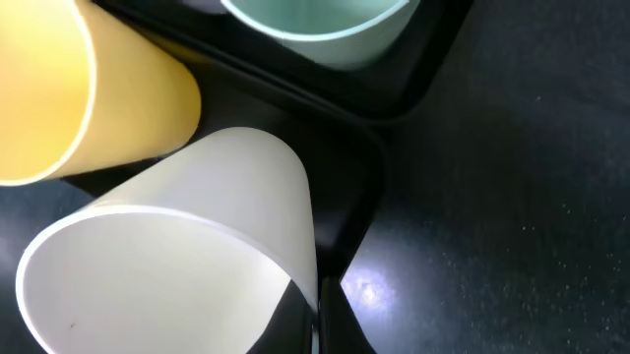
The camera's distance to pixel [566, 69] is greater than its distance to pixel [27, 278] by 69 mm.
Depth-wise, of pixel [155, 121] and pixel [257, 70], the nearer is pixel [155, 121].
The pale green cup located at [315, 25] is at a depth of 161 mm.
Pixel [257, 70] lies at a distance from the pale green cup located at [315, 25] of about 38 mm.
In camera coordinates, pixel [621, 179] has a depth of 145 mm.
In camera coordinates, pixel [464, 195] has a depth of 157 mm.
